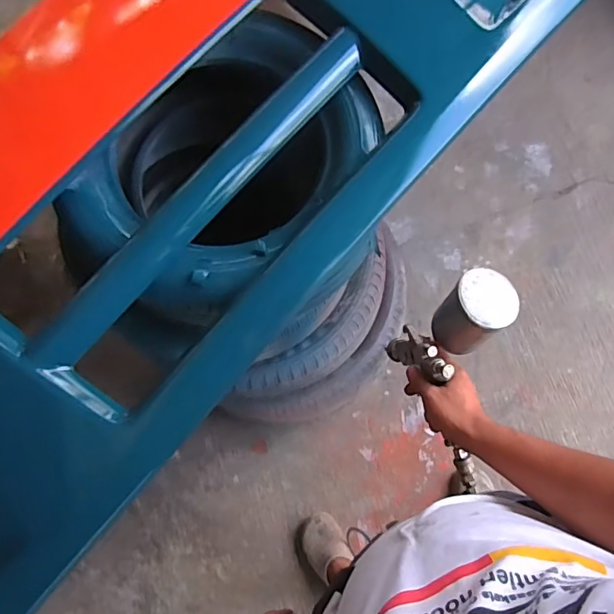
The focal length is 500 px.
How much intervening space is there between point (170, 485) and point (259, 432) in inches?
10.86

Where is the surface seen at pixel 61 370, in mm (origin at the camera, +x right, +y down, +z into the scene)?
(-359, 104, 836)

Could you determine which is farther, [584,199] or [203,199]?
[584,199]

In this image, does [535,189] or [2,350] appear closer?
[2,350]

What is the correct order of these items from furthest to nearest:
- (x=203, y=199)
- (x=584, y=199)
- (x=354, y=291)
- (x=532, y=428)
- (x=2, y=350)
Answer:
(x=584, y=199), (x=532, y=428), (x=354, y=291), (x=203, y=199), (x=2, y=350)

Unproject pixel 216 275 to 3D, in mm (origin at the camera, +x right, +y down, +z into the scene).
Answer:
(-131, -42, 835)

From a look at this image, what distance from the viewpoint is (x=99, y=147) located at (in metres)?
0.953

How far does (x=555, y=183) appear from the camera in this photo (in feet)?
5.120

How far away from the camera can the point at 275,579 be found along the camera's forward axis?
1291mm

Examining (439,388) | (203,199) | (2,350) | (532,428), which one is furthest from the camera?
(532,428)

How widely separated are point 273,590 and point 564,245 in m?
1.320

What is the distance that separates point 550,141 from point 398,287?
31.71 inches

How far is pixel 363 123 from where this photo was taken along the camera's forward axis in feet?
2.973

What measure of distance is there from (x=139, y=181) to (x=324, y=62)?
40.2 centimetres

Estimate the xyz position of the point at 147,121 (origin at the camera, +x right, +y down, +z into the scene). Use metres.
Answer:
(-0.278, -0.332, 1.055)

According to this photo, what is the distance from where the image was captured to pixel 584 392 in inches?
51.90

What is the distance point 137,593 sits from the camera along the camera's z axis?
133.7 cm

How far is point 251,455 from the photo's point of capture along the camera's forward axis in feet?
4.622

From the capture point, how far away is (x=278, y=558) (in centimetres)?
130.9

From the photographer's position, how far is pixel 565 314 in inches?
54.65

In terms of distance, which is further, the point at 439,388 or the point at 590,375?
the point at 590,375

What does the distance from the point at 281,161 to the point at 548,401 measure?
97.5cm

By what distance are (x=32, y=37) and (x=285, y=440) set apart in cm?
171.9
